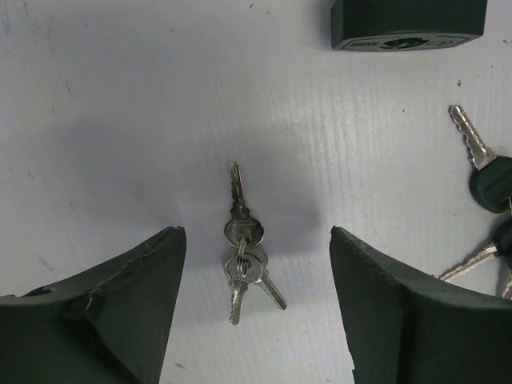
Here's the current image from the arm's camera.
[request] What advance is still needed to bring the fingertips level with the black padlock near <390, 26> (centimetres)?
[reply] It's 4.0 cm.
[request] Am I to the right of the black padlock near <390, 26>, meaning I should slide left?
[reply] nope
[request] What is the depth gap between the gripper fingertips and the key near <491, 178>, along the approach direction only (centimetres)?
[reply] It's 2.7 cm.
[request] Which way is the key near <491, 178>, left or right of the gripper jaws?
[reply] Right, I think.
